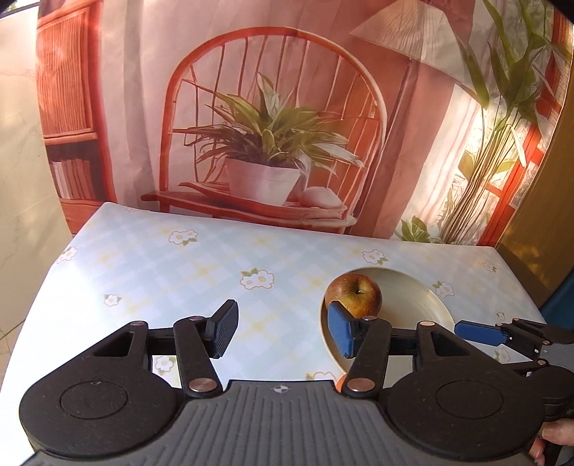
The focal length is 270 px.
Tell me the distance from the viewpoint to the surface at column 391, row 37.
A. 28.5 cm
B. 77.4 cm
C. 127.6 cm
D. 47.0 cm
A

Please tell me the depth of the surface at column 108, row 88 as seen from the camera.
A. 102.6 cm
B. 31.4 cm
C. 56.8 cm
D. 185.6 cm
B

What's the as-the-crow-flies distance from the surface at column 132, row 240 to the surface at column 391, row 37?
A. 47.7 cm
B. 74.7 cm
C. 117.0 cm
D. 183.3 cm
A

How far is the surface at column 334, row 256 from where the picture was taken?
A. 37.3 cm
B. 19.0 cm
A

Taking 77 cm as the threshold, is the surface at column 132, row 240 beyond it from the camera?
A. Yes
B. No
B

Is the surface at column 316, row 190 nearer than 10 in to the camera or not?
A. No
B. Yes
A

